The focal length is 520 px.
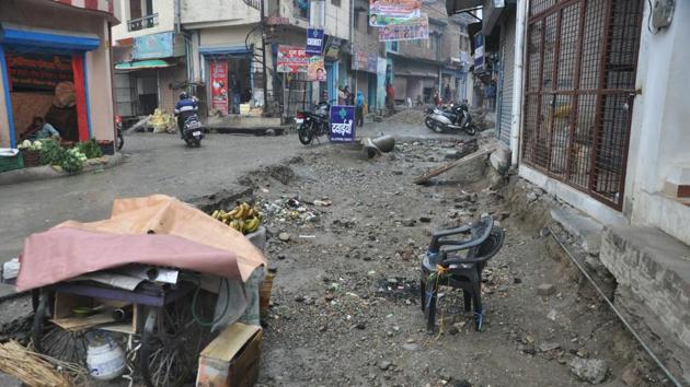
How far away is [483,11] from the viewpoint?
1314cm

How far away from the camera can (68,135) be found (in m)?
12.0

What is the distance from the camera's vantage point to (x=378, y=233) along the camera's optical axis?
714cm

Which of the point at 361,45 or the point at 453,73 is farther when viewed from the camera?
the point at 453,73

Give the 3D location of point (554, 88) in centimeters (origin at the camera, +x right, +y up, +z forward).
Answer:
(251, 127, 621)

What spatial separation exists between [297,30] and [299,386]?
2110 cm

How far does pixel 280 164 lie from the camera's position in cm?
1040

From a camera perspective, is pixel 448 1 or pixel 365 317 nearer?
pixel 365 317

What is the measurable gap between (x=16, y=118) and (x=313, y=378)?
34.3ft

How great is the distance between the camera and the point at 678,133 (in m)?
3.81

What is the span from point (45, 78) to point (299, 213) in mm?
7480

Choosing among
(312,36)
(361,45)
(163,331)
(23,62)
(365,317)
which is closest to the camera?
(163,331)

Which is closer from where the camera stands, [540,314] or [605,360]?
[605,360]

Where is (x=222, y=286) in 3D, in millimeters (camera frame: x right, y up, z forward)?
(-796, -610, 3375)

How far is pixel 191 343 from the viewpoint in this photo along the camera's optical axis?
335cm

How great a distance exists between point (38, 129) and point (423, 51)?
31.7 m

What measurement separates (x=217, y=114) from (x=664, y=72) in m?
19.8

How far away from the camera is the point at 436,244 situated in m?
4.37

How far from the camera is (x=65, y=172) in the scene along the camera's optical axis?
938 centimetres

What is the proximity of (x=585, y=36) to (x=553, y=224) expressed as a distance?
1.95m

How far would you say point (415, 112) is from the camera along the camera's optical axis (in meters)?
27.3

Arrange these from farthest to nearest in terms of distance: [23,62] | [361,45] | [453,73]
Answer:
1. [453,73]
2. [361,45]
3. [23,62]

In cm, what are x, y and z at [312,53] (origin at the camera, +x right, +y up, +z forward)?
(-121, 527, 1939)
